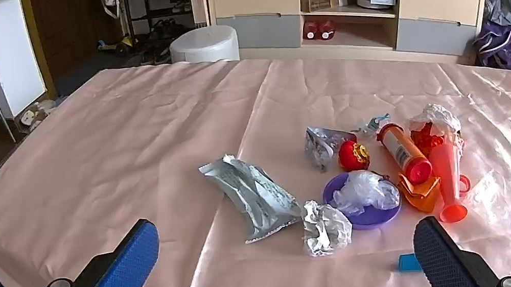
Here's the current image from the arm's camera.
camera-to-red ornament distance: 33.6 centimeters
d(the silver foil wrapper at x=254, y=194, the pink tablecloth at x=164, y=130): 20.9 centimeters
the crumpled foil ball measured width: 4.2 centimeters
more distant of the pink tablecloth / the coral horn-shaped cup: the pink tablecloth
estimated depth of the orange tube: 32.0 centimeters
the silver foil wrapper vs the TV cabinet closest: the silver foil wrapper
